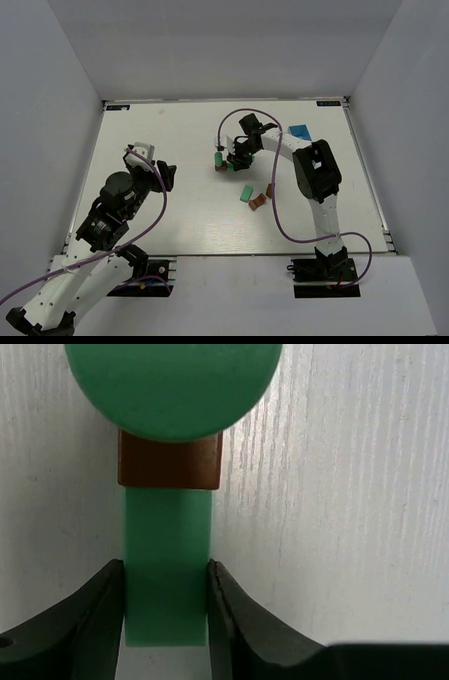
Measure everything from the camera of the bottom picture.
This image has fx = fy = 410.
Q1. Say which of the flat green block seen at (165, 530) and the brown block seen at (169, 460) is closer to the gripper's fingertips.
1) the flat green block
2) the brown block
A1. 1

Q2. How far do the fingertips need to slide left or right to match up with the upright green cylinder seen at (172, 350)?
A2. right 5 mm

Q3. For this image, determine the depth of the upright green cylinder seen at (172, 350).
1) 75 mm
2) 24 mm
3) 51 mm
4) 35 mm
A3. 3

